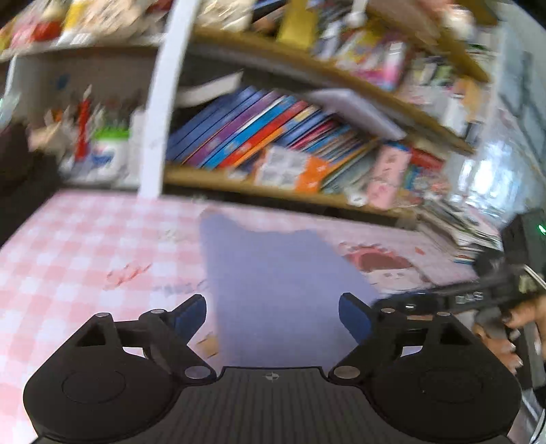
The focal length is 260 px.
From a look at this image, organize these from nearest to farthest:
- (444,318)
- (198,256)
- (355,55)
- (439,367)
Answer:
1. (439,367)
2. (444,318)
3. (198,256)
4. (355,55)

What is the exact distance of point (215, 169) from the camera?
0.524 metres

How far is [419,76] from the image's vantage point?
1.610ft

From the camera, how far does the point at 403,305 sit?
167 mm

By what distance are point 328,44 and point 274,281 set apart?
48.8cm

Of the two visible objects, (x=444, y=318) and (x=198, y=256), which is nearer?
(x=444, y=318)

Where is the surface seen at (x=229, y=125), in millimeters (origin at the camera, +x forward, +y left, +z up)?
(492, 91, 232)

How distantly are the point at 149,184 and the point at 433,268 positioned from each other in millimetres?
602

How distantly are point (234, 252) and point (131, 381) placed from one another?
28.9 cm

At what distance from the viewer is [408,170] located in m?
0.736

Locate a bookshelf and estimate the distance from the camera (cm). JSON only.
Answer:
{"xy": [273, 191], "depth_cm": 52.3}

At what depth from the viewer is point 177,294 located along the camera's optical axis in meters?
0.242

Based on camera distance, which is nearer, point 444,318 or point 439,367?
point 439,367

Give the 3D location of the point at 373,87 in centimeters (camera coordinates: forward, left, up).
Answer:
(46.1, -22.1, 32.7)

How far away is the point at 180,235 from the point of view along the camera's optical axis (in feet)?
1.121

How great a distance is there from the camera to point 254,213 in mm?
477

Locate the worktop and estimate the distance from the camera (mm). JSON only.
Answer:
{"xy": [68, 245], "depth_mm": 244}

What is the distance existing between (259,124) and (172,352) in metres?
0.519

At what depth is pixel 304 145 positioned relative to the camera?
559 millimetres
